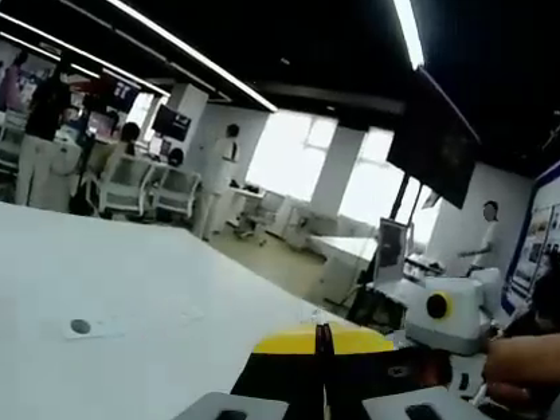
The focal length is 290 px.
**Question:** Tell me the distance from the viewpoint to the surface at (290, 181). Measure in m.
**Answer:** 5.49m

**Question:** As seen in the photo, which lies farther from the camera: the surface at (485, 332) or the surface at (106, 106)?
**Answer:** the surface at (106, 106)

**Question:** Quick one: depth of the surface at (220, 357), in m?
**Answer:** 0.49m

